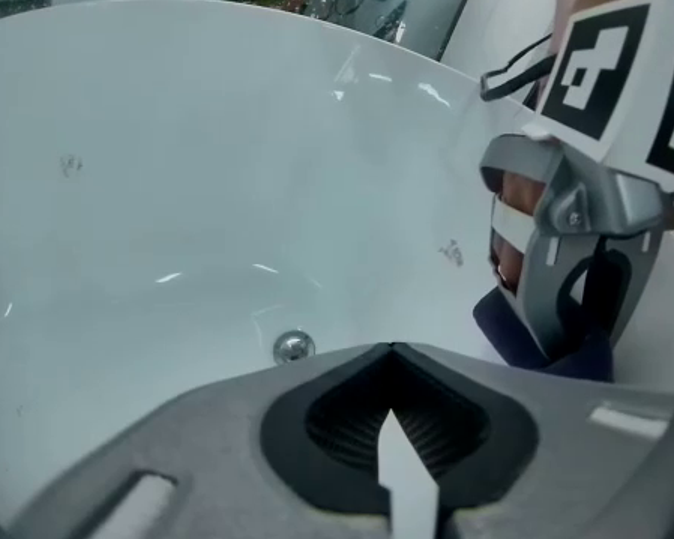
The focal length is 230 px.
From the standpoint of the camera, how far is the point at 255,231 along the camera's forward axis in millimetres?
380

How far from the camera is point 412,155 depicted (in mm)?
259

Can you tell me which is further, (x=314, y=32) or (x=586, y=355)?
(x=314, y=32)

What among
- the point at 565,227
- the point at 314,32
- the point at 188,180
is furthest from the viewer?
the point at 188,180

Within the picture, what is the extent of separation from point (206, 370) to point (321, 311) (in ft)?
0.72

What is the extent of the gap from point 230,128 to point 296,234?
0.19m

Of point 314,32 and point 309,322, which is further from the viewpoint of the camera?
point 309,322

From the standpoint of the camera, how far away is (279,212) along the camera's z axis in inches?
14.22

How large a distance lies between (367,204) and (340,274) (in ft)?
0.40

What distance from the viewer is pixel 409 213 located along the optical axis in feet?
0.96

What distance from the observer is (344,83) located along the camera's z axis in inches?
9.53

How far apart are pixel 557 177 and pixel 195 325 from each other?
0.48m

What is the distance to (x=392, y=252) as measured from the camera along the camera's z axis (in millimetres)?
322

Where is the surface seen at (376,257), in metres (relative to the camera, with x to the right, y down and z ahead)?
(0.058, -0.018, 0.339)

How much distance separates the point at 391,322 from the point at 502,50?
98.3 centimetres

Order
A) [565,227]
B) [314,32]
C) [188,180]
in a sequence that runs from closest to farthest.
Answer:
[565,227] → [314,32] → [188,180]

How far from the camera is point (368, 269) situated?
0.35 meters

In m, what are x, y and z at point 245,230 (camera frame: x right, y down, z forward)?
(-0.154, -0.062, 0.378)

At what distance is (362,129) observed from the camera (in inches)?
10.64

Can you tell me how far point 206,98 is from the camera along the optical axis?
0.838 feet

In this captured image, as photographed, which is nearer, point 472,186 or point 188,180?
point 472,186

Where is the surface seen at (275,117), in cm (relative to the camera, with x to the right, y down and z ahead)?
(-9.5, -20.5, 27.8)

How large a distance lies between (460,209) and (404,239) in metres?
0.09
